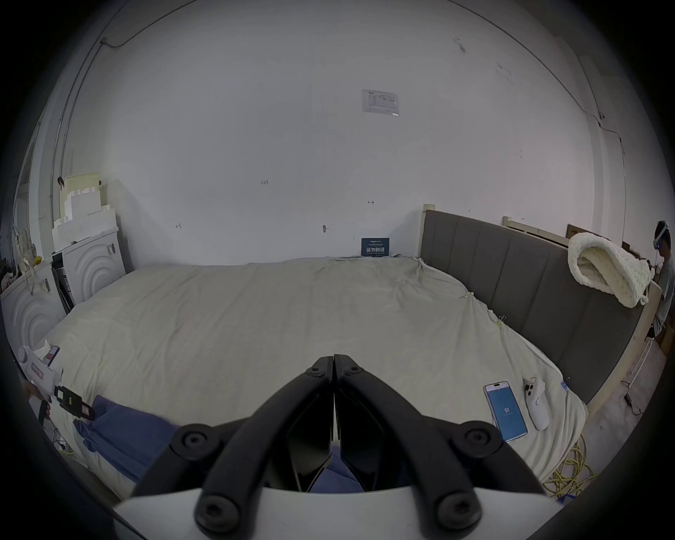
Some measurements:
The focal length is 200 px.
Of the spot at 219,304 and the spot at 181,194, the one sitting further away is the spot at 181,194.
The spot at 286,174 appears at a camera distance of 101.3 centimeters.
The spot at 304,237 sits 115.2 centimeters from the camera.
The image puts the spot at 347,248 at a depth of 120.1 centimeters.
Of the spot at 290,372 and the spot at 450,299, the more distant from the viewpoint is the spot at 450,299.
The spot at 219,304 and the spot at 181,194 are 88.1 centimeters apart.
Measured point to point, the spot at 286,174 and the spot at 347,248 are 56.5 centimeters apart.
From the spot at 450,299 to the spot at 304,237 it is 84.4 centimeters.
